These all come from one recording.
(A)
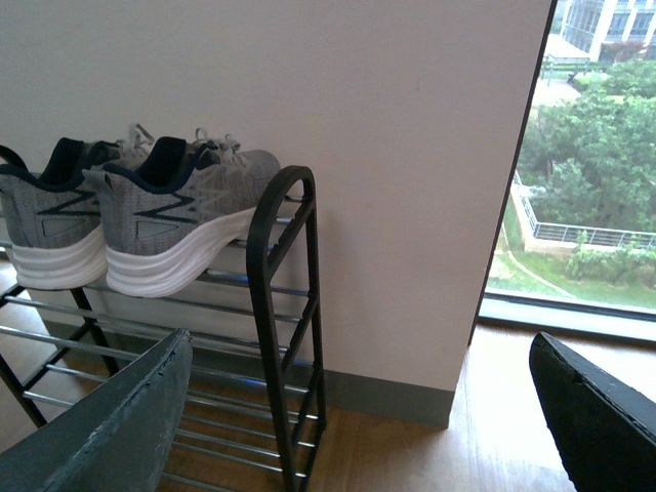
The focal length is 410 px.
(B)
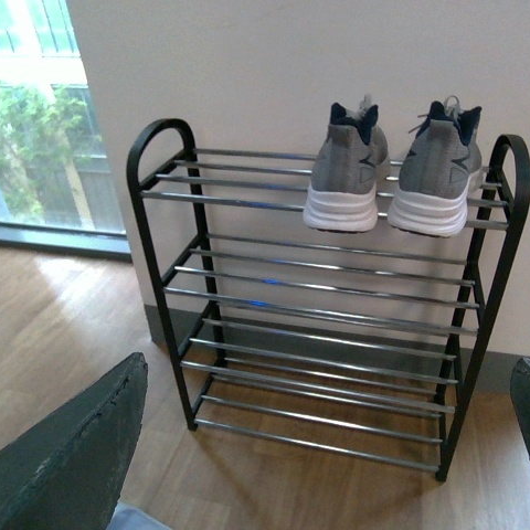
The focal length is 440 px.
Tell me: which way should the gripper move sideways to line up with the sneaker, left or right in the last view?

right

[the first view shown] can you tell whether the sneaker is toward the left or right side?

left

